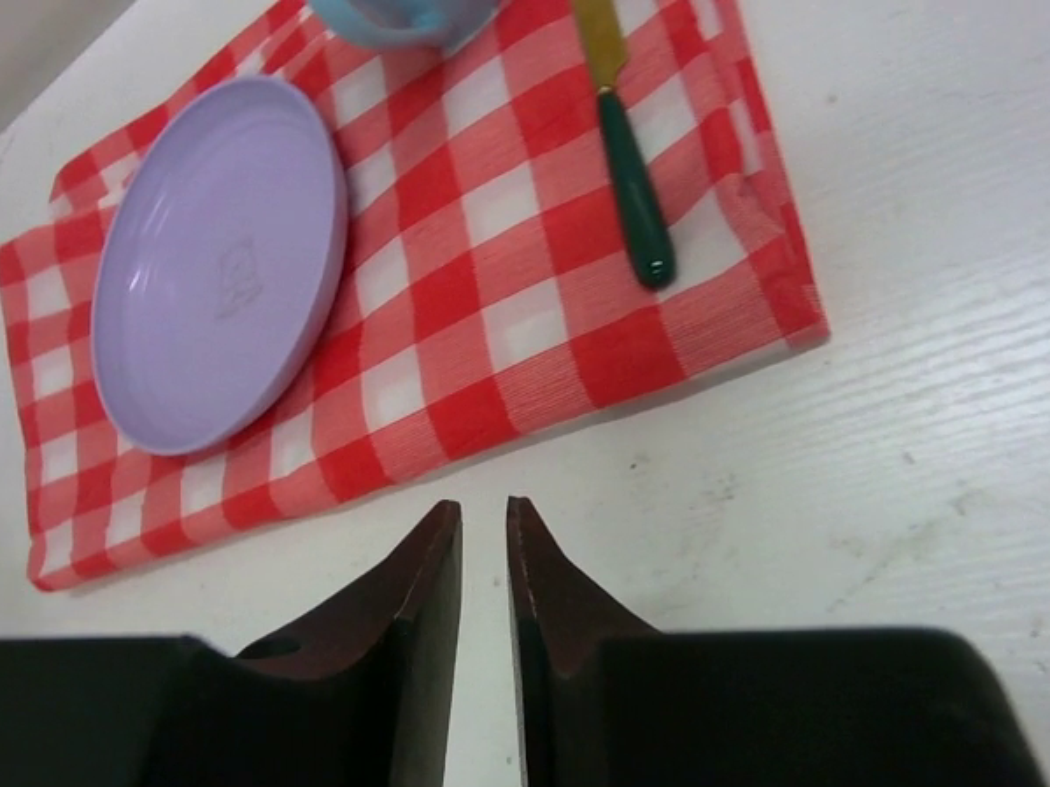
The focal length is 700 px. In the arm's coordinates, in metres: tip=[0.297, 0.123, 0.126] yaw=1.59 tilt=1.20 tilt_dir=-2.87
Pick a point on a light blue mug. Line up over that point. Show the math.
Light blue mug: at (377, 25)
Spot straight below the gripper: (661, 546)
Offset right in the image ≈ -0.064 m
Offset up in the image ≈ 0.186 m
Image right, in the arm's axes = (cos(yaw), sin(yaw)) = (cos(1.59), sin(1.59)) = (-0.019, 1.000)
Image up, in the arm's axes = (-sin(yaw), cos(yaw)) = (-1.000, -0.019)
Move = offset right × image right + offset up × image up = -0.064 × (-0.019, 1.000) + 0.186 × (-1.000, -0.019) = (-0.185, -0.068) m
New position = tip + move = (0.297, 0.123) + (-0.185, -0.068) = (0.112, 0.055) m
Length of the move = √((-0.185)² + (-0.068)²) = 0.197 m
Lined up before moving (within 0.02 m)? 0.197 ≥ 0.02, so no
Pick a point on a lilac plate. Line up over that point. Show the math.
Lilac plate: at (227, 237)
Spot straight below the gripper: (661, 546)
Offset right in the image ≈ -0.225 m
Offset up in the image ≈ 0.176 m
Image right, in the arm's axes = (cos(yaw), sin(yaw)) = (cos(1.59), sin(1.59)) = (-0.019, 1.000)
Image up, in the arm's axes = (-sin(yaw), cos(yaw)) = (-1.000, -0.019)
Move = offset right × image right + offset up × image up = -0.225 × (-0.019, 1.000) + 0.176 × (-1.000, -0.019) = (-0.172, -0.228) m
New position = tip + move = (0.297, 0.123) + (-0.172, -0.228) = (0.125, -0.105) m
Length of the move = √((-0.172)² + (-0.228)²) = 0.286 m
Lined up before moving (within 0.02 m)? 0.286 ≥ 0.02, so no
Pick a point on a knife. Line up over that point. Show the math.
Knife: at (647, 237)
Spot straight below the gripper: (661, 546)
Offset right in the image ≈ 0.015 m (measured in the arm's xy plane; from this camera angle, the point appears left of the landing spot)
Offset up in the image ≈ 0.097 m
Image right, in the arm's axes = (cos(yaw), sin(yaw)) = (cos(1.59), sin(1.59)) = (-0.019, 1.000)
Image up, in the arm's axes = (-sin(yaw), cos(yaw)) = (-1.000, -0.019)
Move = offset right × image right + offset up × image up = 0.015 × (-0.019, 1.000) + 0.097 × (-1.000, -0.019) = (-0.097, 0.013) m
New position = tip + move = (0.297, 0.123) + (-0.097, 0.013) = (0.200, 0.136) m
Length of the move = √((-0.097)² + 0.013²) = 0.098 m
Lined up before moving (within 0.02 m)? 0.098 ≥ 0.02, so no
